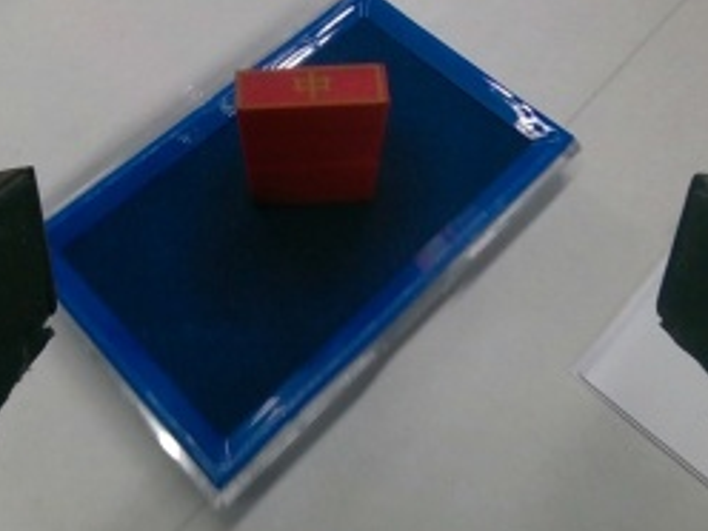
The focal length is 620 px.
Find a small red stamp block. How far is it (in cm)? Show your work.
Position in the image: (312, 109)
Edge pixels: (241, 132), (383, 132)
Apparent span = 383 - 241 = 142 px
True span ≈ 3.2 cm
Depth = focal length · true span / apparent span = 620 · 3.2 / 142 = 14.0 cm
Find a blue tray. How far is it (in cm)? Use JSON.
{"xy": [235, 298], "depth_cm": 15.7}
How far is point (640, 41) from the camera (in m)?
0.210
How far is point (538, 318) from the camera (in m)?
0.169
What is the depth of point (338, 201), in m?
0.168
